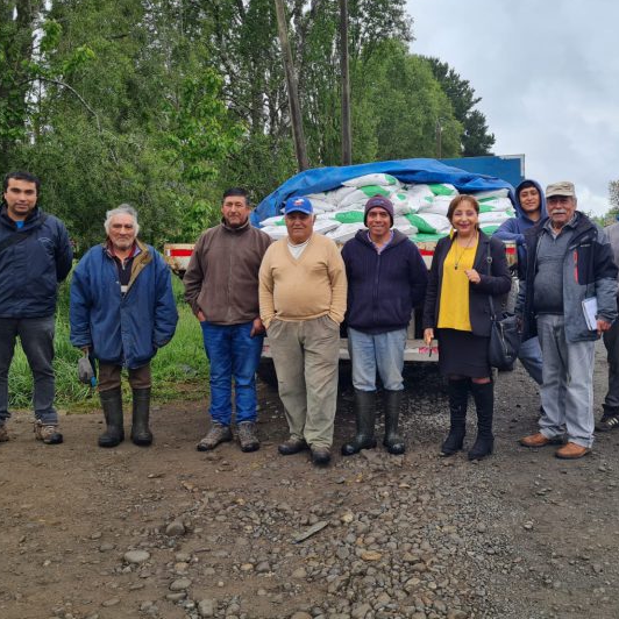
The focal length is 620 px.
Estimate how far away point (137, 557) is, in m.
2.96
